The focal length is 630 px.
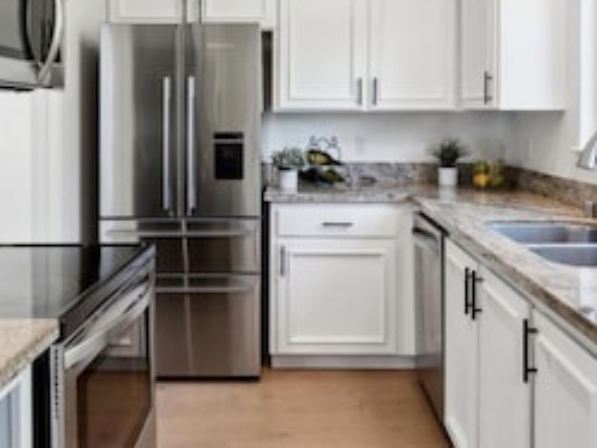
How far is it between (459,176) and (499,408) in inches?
80.3

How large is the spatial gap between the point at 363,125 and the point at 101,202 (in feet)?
5.24

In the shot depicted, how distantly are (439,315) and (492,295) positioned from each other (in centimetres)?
76

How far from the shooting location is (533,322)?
157cm

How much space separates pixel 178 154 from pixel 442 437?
1.68m

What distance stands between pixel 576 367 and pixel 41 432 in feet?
3.33

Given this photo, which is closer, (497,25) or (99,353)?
(99,353)

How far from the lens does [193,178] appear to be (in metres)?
3.05

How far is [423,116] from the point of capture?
3774mm

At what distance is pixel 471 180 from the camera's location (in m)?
3.69

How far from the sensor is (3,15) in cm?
141

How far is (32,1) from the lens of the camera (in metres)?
1.51

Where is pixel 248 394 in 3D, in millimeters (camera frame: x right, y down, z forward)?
(-234, 766, 3097)

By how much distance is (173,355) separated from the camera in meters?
3.21

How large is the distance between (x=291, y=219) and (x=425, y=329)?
84 centimetres

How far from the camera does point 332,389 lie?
3.14 metres

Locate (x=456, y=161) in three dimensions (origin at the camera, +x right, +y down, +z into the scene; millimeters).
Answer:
(928, -383, 3688)

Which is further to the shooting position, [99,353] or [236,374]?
[236,374]

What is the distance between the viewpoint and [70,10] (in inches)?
114

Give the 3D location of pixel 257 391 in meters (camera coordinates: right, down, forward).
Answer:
(-0.19, 0.76, 3.12)

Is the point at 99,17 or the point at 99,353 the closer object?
the point at 99,353
